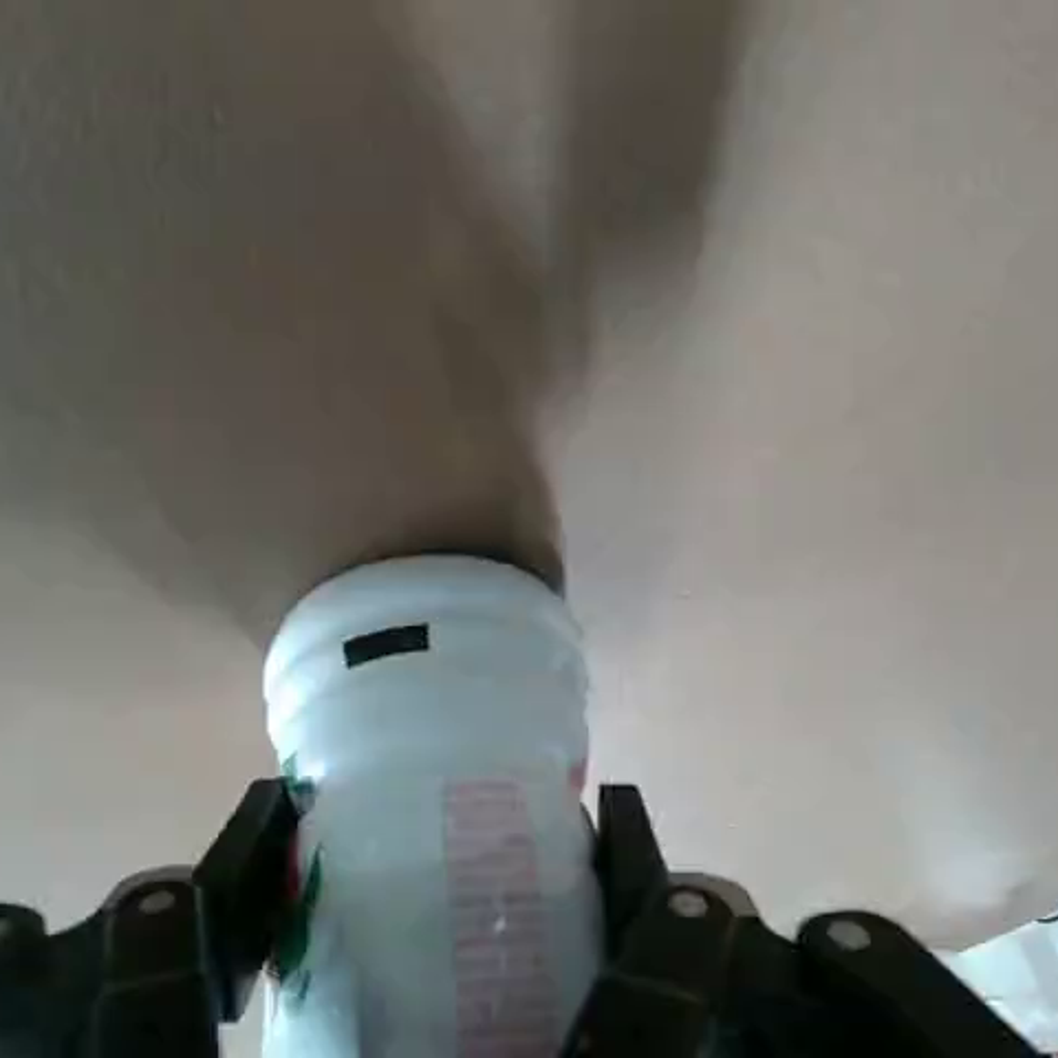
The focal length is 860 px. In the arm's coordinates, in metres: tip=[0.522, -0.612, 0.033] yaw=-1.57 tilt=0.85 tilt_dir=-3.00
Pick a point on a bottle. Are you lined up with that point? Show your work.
Bottle: at (437, 770)
Where the gripper would land if lowered vertically: (428, 641)
Error right in the picture: about 0.000 m
Error up in the picture: about 0.030 m (as if seen from straight overhead; perspective puts the point's pixel below the landing spot)
Picture right, in the arm's axes = (cos(yaw), sin(yaw)) = (cos(-1.57), sin(-1.57)) = (0.001, -1.000)
Picture up, in the arm's axes = (-sin(yaw), cos(yaw)) = (1.000, 0.001)
Move = error right * picture right + error up * picture up = 0.000 * (0.001, -1.000) + 0.030 * (1.000, 0.001) = (0.030, 0.000) m
Goal = tip + move = (0.522, -0.612) + (0.030, 0.000) = (0.552, -0.612) m
Length of the move = sqrt(0.030^2 + 0.000^2) = 0.030 m
Lined up (within 0.02 m)? 0.030 >= 0.02, so no
